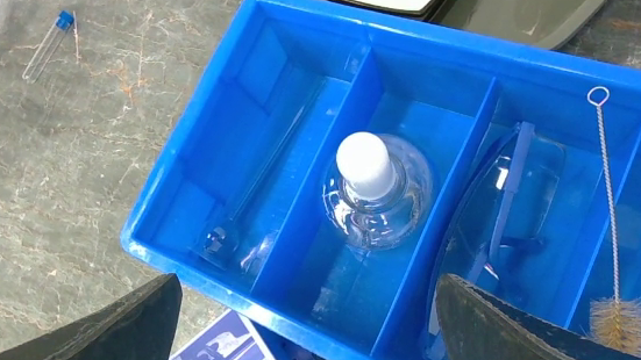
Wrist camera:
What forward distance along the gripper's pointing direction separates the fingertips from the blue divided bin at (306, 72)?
25.4 centimetres
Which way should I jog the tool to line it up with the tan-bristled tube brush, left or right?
Right
